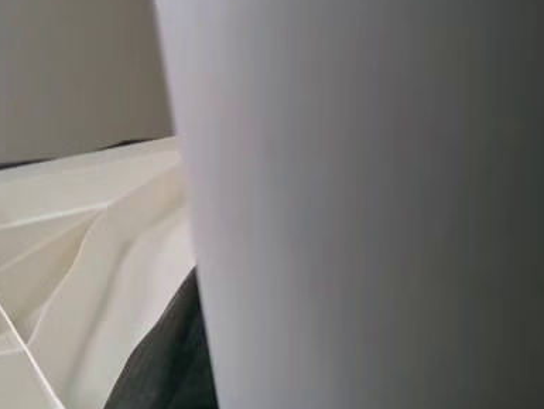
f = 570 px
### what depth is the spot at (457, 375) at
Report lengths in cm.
5.2 cm

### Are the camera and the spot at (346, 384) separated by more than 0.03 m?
yes

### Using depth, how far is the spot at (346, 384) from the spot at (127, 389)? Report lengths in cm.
2.6 cm

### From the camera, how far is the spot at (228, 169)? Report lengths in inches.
2.2 in

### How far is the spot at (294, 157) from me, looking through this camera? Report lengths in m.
0.050 m

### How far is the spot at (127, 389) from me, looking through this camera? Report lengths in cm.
6.6 cm

